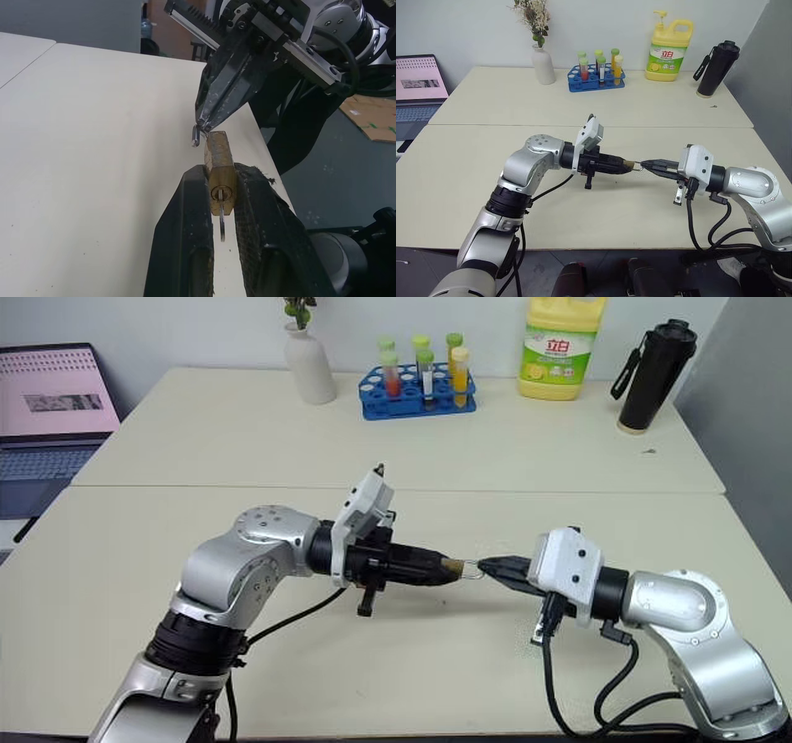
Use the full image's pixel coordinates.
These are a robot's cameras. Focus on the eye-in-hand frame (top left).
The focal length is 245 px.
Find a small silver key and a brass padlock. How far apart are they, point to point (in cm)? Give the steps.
Small silver key: pixel (221, 217), depth ≈ 9.1 cm
Brass padlock: pixel (219, 166), depth ≈ 8.8 cm
Difference in the image plane ≈ 1.9 cm
Depth difference = 9.1 - 8.8 = 0.3 cm
Straight-line distance = √(difference in the image plane² + depth difference²) = √(1.9² + 0.3²) = 1.9 cm
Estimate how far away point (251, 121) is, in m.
0.39
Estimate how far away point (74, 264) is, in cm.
18.7
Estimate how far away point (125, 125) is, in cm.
33.5
